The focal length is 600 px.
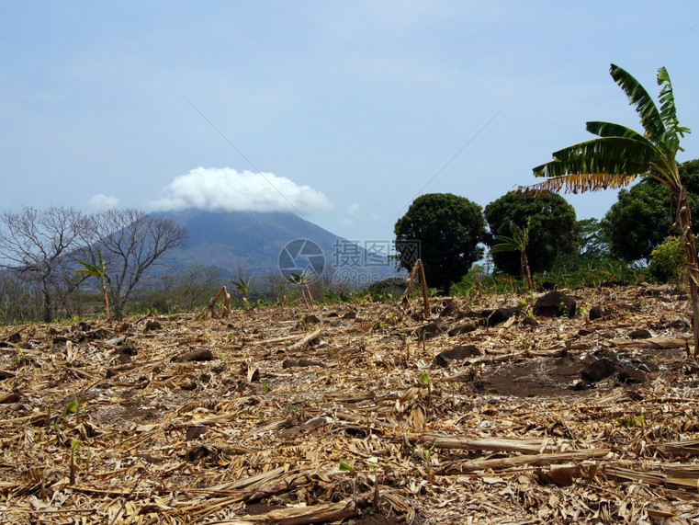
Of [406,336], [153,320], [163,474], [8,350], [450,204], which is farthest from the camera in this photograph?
[450,204]

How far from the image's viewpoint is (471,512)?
3847mm

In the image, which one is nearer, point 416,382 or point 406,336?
point 416,382

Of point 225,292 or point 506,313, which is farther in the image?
point 225,292

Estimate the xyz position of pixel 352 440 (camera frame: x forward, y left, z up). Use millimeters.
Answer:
(5074, -23, -1503)

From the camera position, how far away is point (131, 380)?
28.8ft

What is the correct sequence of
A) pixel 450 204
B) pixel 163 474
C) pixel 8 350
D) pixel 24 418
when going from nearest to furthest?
pixel 163 474, pixel 24 418, pixel 8 350, pixel 450 204

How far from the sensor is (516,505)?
3.87 meters

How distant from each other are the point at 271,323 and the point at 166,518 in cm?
1042

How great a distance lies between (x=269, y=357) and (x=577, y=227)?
849 inches

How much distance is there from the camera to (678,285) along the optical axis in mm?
11066

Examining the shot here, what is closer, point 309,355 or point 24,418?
point 24,418

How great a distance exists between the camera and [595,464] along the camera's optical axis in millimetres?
4108

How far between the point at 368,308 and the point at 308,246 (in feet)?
61.3

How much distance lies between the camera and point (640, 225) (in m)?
23.3

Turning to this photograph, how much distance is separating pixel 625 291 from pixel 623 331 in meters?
5.15

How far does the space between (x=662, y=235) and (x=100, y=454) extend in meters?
22.5

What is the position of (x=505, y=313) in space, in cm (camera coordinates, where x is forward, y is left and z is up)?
(1054, -273, -89)

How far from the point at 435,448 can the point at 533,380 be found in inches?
105

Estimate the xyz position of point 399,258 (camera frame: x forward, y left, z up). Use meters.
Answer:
(30.25, -2.49, 0.18)

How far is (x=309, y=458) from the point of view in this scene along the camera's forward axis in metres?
4.77

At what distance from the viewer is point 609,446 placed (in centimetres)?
451

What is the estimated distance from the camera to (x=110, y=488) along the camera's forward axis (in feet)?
15.1
